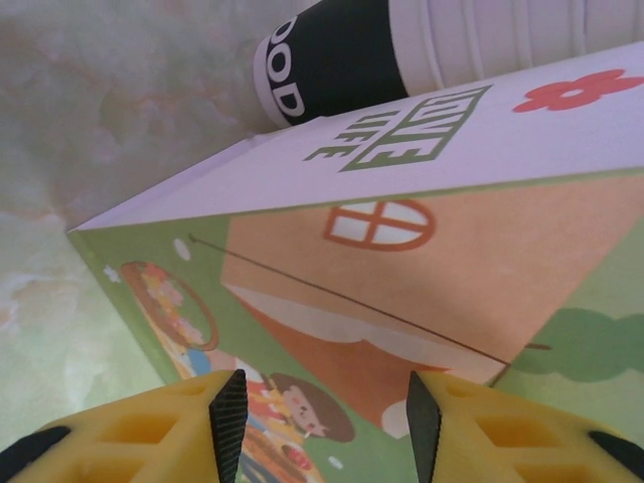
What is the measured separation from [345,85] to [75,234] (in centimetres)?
13.8

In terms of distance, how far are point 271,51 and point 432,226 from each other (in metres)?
0.177

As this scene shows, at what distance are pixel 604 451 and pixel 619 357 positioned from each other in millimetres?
30

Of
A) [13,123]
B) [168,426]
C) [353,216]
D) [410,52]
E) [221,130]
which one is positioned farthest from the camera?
[221,130]

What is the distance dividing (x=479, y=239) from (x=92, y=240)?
0.140 m

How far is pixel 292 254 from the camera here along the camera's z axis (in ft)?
0.352

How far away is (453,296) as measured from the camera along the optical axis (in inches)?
3.49

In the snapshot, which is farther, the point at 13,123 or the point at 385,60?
the point at 385,60

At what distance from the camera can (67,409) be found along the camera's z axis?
147mm

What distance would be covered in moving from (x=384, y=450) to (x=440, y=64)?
0.496 feet

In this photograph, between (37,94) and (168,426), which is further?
(37,94)

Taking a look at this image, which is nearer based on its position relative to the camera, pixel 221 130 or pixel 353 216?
pixel 353 216

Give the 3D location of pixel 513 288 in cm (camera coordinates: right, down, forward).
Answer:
(4.0, 1.0, 8.1)

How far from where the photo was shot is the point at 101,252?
153 mm

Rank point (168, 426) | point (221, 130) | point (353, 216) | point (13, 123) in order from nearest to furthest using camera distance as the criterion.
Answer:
point (168, 426), point (353, 216), point (13, 123), point (221, 130)

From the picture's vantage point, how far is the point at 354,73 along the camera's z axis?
18.9 cm

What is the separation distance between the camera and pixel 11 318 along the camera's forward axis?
134mm

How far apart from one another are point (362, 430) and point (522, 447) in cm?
8.3

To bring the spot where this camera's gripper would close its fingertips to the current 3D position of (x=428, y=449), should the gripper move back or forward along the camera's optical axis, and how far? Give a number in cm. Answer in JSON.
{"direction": "back", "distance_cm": 2.3}

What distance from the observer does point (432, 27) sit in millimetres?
160

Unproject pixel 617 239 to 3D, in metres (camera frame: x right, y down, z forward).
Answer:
(0.051, 0.000, 0.067)

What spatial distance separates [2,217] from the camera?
0.435 ft

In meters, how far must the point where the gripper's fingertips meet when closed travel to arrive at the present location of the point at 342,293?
0.019

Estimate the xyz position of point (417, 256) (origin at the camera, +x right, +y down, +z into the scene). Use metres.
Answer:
(0.021, 0.003, 0.089)

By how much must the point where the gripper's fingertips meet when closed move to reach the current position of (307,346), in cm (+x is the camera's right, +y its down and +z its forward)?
(-0.6, 0.3, 2.9)

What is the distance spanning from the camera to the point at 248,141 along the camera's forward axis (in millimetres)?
226

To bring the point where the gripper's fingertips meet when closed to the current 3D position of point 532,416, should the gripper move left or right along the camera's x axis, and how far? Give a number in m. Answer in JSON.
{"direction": "right", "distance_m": 0.034}
